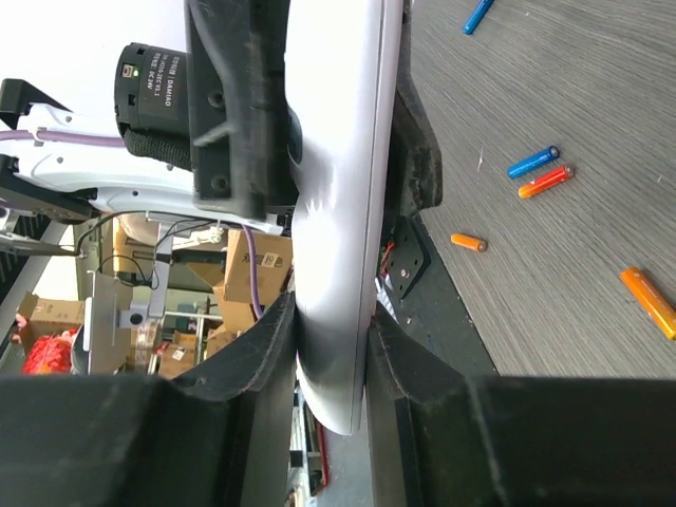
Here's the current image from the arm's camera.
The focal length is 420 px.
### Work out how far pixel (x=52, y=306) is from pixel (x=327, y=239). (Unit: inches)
138

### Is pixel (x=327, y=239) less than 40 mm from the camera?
No

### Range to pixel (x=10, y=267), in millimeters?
3147

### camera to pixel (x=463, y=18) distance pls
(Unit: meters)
0.45

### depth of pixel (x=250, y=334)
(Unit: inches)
4

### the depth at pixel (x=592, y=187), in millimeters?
269

